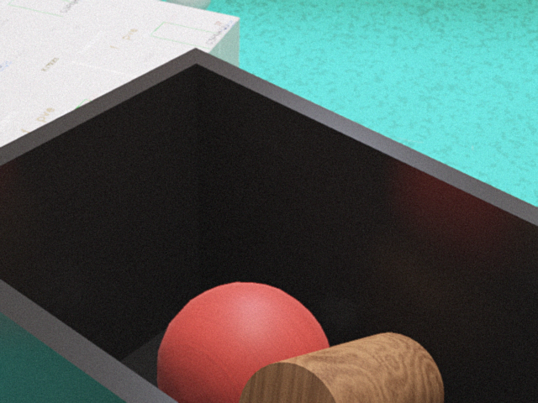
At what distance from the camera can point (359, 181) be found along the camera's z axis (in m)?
0.554

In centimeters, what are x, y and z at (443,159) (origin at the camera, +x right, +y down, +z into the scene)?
(12.6, -3.1, 83.3)

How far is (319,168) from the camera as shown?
1.867ft

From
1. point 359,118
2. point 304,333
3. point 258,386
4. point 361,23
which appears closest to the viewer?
point 258,386

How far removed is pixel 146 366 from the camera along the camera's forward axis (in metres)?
0.653

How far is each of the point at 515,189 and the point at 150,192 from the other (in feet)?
0.999

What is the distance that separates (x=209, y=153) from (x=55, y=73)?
0.734 ft

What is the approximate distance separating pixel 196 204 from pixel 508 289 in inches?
7.90

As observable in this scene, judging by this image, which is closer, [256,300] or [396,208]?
[256,300]

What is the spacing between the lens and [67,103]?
0.771m

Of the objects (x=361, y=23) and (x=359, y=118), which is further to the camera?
(x=361, y=23)

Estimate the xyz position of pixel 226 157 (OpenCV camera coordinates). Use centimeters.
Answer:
(-2.3, -2.3, 61.4)

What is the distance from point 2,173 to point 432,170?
19.4 cm

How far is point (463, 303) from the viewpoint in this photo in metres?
0.544

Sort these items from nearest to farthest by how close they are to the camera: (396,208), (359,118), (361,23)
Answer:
1. (396,208)
2. (359,118)
3. (361,23)

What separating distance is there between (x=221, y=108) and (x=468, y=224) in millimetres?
151

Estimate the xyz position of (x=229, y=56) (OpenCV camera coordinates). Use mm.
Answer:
(-30, -110, 875)

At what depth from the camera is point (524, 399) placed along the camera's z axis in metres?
0.545

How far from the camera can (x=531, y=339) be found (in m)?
0.524

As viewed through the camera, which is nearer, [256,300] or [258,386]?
[258,386]

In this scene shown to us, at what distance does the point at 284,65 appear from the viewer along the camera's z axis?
936mm

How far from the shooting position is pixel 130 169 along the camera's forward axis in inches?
23.26

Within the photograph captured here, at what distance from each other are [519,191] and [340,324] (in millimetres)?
245
